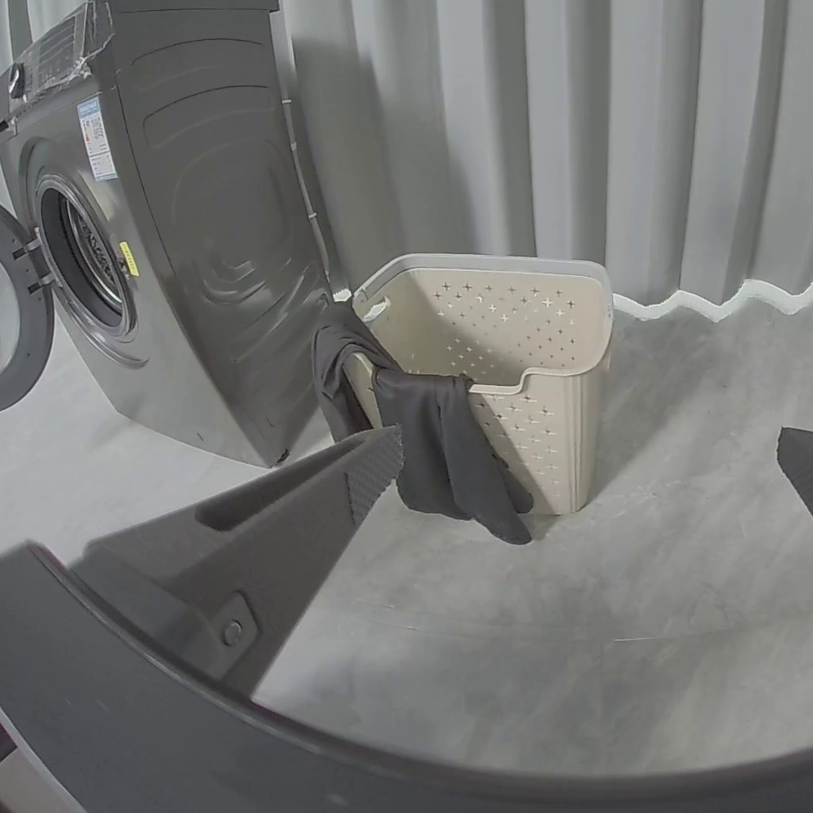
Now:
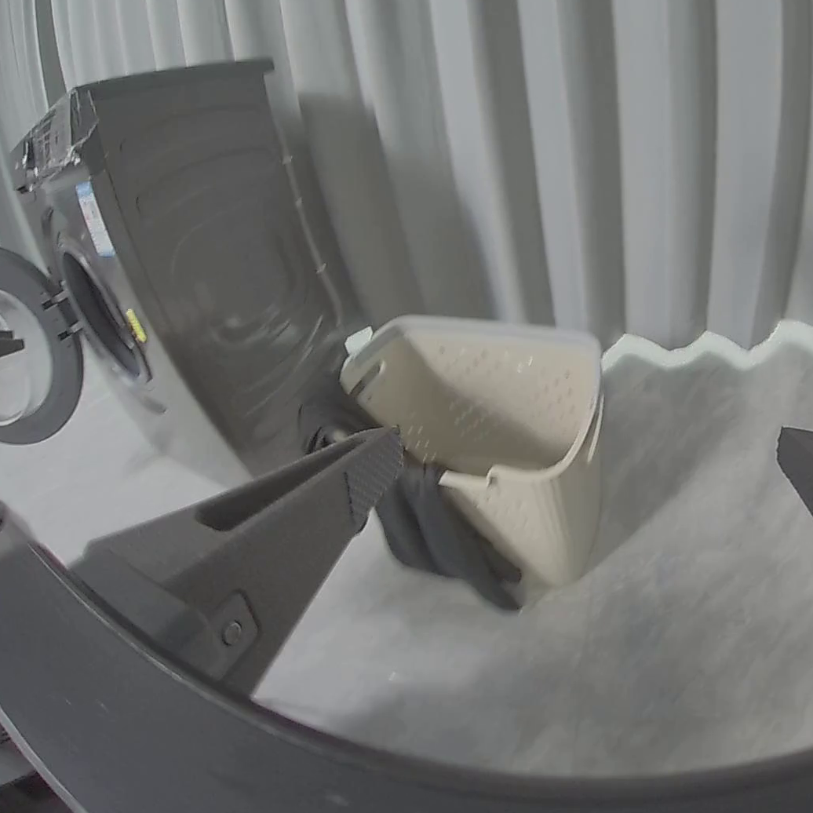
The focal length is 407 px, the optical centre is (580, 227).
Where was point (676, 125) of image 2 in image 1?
[664, 88]
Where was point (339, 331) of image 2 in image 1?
[325, 285]
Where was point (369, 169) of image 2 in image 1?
[359, 120]
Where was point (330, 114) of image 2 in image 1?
[324, 61]
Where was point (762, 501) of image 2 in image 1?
[744, 430]
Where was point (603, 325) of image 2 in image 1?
hidden
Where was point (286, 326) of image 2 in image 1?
[277, 269]
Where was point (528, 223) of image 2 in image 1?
[519, 176]
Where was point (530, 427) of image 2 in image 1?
[536, 358]
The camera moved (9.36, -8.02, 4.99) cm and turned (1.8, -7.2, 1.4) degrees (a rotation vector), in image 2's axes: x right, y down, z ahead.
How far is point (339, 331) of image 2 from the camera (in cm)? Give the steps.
Match in image 1: (325, 285)
Lens distortion: too large to triangulate
Estimated depth ≈ 86.4 cm
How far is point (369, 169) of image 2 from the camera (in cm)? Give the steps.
Match in image 1: (359, 120)
Lens distortion: too large to triangulate
Estimated depth ≈ 95.3 cm
